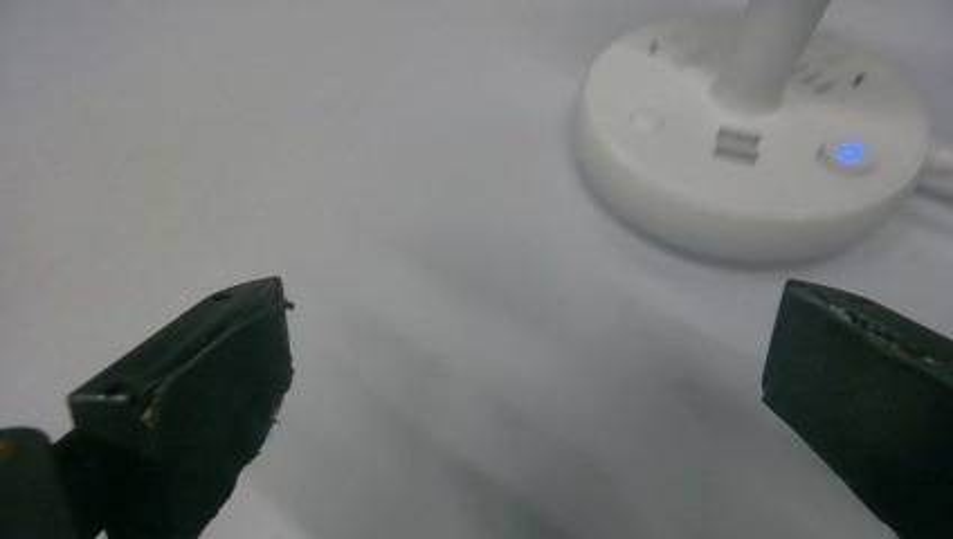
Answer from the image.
Do you know how wide the button at column 846, row 153 is? -> Around 17 mm, I'd say.
How much distance separates the camera from the button at column 846, row 153? -> 158 mm from the camera.
